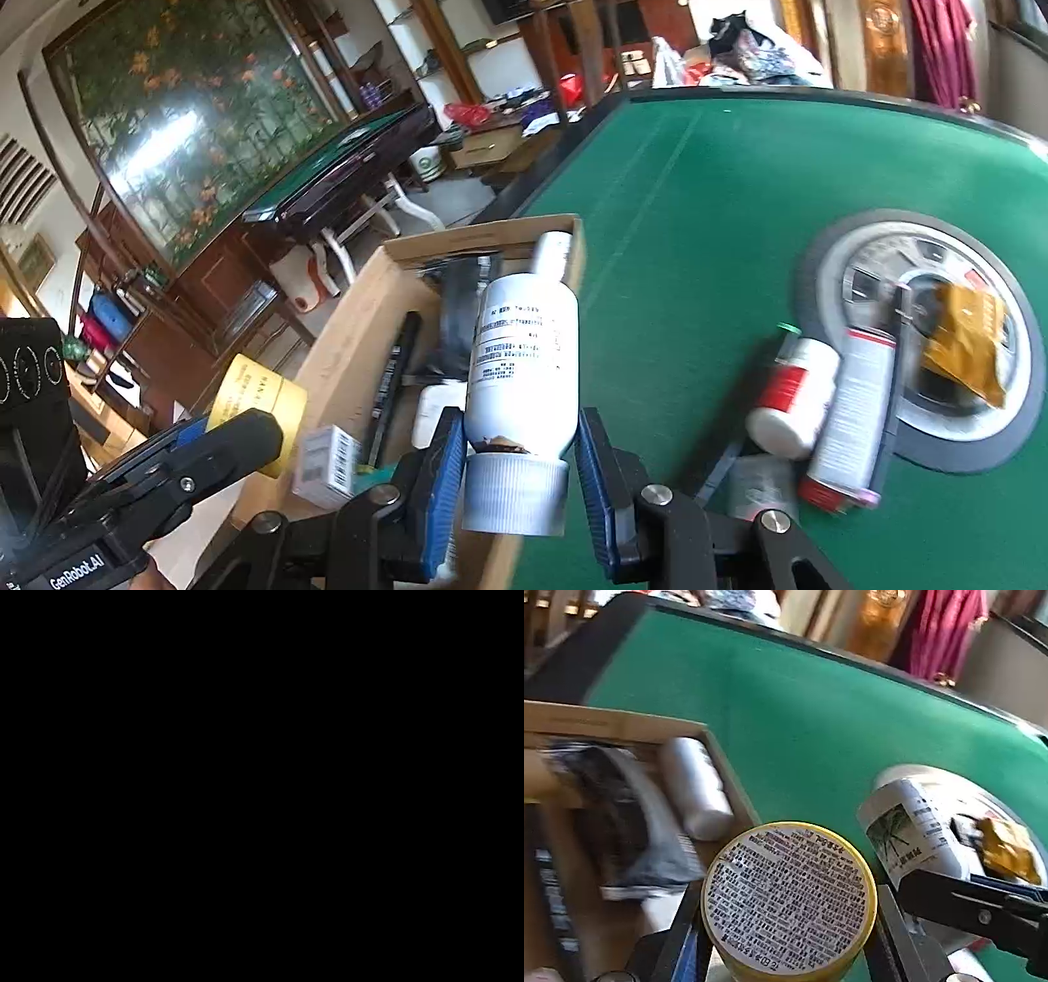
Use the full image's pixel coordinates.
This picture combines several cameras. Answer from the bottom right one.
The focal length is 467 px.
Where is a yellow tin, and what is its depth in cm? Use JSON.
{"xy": [790, 910], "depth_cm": 9.8}
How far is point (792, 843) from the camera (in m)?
0.108
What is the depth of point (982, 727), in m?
0.768
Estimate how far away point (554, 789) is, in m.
0.286
